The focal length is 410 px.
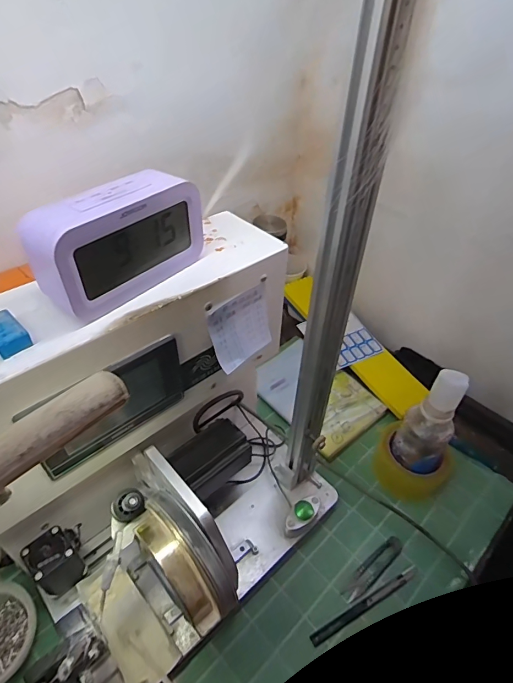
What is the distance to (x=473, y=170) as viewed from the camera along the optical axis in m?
0.565

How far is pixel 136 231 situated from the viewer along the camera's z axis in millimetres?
318

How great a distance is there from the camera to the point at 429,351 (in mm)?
740

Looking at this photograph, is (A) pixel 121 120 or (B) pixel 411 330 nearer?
(A) pixel 121 120

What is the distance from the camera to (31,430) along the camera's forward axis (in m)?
0.211

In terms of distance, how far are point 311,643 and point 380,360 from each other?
0.431 metres

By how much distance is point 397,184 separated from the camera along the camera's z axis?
0.634m

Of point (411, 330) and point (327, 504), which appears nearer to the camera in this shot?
point (327, 504)

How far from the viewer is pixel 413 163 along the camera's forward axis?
0.599 metres

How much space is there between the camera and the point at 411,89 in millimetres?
255

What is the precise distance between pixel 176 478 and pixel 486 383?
22.12 inches

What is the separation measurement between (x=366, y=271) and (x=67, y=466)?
58.2 centimetres

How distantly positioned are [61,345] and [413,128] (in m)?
0.539

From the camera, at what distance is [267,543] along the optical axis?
514mm

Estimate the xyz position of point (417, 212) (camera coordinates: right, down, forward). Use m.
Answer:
(0.249, -0.200, 0.637)

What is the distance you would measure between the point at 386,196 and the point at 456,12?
0.232 meters

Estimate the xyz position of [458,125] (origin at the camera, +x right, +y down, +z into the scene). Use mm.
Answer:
(271, -289, 551)

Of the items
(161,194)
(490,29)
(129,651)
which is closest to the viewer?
(161,194)

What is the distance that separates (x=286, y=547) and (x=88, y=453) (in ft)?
0.948

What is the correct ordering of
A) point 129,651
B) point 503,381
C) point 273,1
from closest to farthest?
point 129,651 → point 273,1 → point 503,381

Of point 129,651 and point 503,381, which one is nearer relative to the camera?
point 129,651

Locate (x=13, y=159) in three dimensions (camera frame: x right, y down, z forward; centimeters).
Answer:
(-26.2, -19.6, 44.3)

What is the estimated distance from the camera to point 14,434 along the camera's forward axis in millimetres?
210
